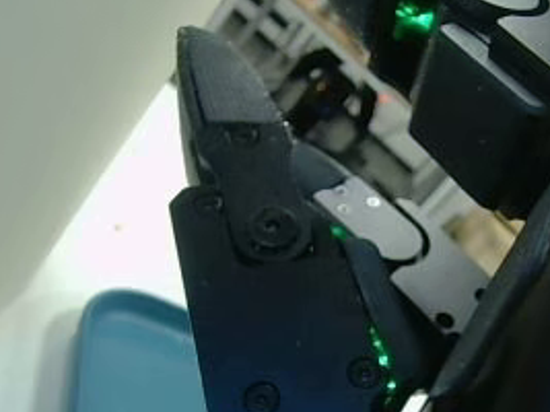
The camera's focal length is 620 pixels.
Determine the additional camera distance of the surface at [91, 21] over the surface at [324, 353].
129 millimetres
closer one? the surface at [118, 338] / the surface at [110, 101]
the surface at [110, 101]
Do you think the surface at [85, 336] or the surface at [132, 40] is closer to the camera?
the surface at [132, 40]
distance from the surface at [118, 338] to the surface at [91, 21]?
144 millimetres
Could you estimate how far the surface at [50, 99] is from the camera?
215 millimetres
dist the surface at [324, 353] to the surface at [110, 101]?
162 millimetres
